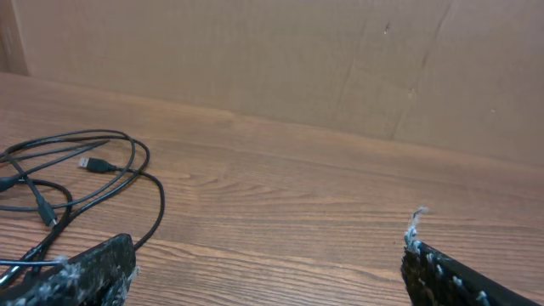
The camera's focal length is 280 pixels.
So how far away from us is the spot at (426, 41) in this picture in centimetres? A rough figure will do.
Approx. 54 centimetres.

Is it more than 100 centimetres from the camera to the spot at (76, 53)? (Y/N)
N.

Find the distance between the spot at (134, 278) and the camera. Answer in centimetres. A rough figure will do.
Approx. 25 centimetres.

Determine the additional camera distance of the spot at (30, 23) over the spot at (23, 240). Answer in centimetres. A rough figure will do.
Approx. 28 centimetres.

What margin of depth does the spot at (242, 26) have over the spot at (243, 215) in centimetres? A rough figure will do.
Approx. 19 centimetres.

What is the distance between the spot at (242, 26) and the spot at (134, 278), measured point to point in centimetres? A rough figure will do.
Approx. 47 centimetres.

